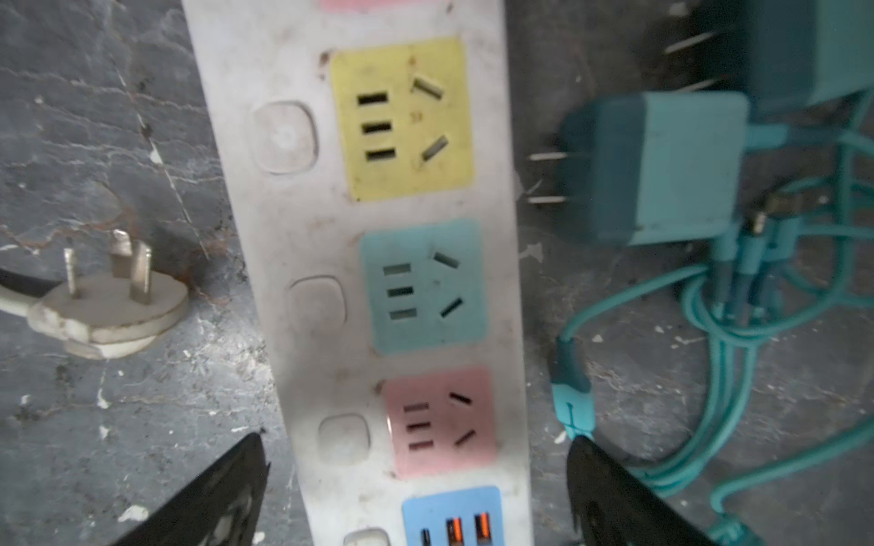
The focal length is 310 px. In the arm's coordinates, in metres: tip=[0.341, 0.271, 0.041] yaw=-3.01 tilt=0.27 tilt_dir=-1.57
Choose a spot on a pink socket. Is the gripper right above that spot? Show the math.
Pink socket: pixel (439, 421)
Where the gripper would land: (414, 436)
Gap right in the picture ≈ 0.008 m
Gap up in the picture ≈ 0.004 m
Picture right, in the arm's axes = (cos(yaw), sin(yaw)) = (cos(-3.01), sin(-3.01)) = (-0.991, -0.131)
Picture up, in the arm's axes = (-sin(yaw), cos(yaw)) = (0.131, -0.991)
Move = gap right × picture right + gap up × picture up = 0.008 × (-0.991, -0.131) + 0.004 × (0.131, -0.991) = (-0.007, -0.005) m
New position = tip + move = (0.341, 0.271) + (-0.007, -0.005) = (0.334, 0.266) m
Length of the move = √((-0.007)² + (-0.005)²) = 0.009 m
Lined up (within 0.02 m)? 0.009 < 0.02, so yes
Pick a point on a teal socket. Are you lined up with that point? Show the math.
Teal socket: pixel (426, 288)
Where the gripper would land: (414, 436)
Gap right in the picture ≈ 0.003 m
Gap up in the picture ≈ 0.046 m
Picture right, in the arm's axes = (cos(yaw), sin(yaw)) = (cos(-3.01), sin(-3.01)) = (-0.991, -0.131)
Picture up, in the arm's axes = (-sin(yaw), cos(yaw)) = (0.131, -0.991)
Move = gap right × picture right + gap up × picture up = 0.003 × (-0.991, -0.131) + 0.046 × (0.131, -0.991) = (0.003, -0.046) m
New position = tip + move = (0.341, 0.271) + (0.003, -0.046) = (0.344, 0.225) m
Length of the move = √(0.003² + (-0.046)²) = 0.046 m
Lined up (within 0.02 m)? 0.046 ≥ 0.02, so no
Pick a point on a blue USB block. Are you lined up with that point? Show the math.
Blue USB block: pixel (449, 515)
Where the gripper would land: (414, 436)
Gap right in the picture ≈ 0.012 m
Gap up in the picture ≈ -0.031 m
Picture right, in the arm's axes = (cos(yaw), sin(yaw)) = (cos(-3.01), sin(-3.01)) = (-0.991, -0.131)
Picture up, in the arm's axes = (-sin(yaw), cos(yaw)) = (0.131, -0.991)
Move = gap right × picture right + gap up × picture up = 0.012 × (-0.991, -0.131) + (-0.031) × (0.131, -0.991) = (-0.016, 0.029) m
New position = tip + move = (0.341, 0.271) + (-0.016, 0.029) = (0.325, 0.300) m
Length of the move = √((-0.016)² + 0.029²) = 0.033 m
Lined up (within 0.02 m)? 0.033 ≥ 0.02, so no
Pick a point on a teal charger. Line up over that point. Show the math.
Teal charger: pixel (663, 165)
Where the gripper would land: (414, 436)
Gap right in the picture ≈ 0.072 m
Gap up in the picture ≈ 0.079 m
Picture right, in the arm's axes = (cos(yaw), sin(yaw)) = (cos(-3.01), sin(-3.01)) = (-0.991, -0.131)
Picture up, in the arm's axes = (-sin(yaw), cos(yaw)) = (0.131, -0.991)
Move = gap right × picture right + gap up × picture up = 0.072 × (-0.991, -0.131) + 0.079 × (0.131, -0.991) = (-0.061, -0.088) m
New position = tip + move = (0.341, 0.271) + (-0.061, -0.088) = (0.280, 0.183) m
Length of the move = √((-0.061)² + (-0.088)²) = 0.107 m
Lined up to begin with (within 0.02 m)? 0.107 ≥ 0.02, so no
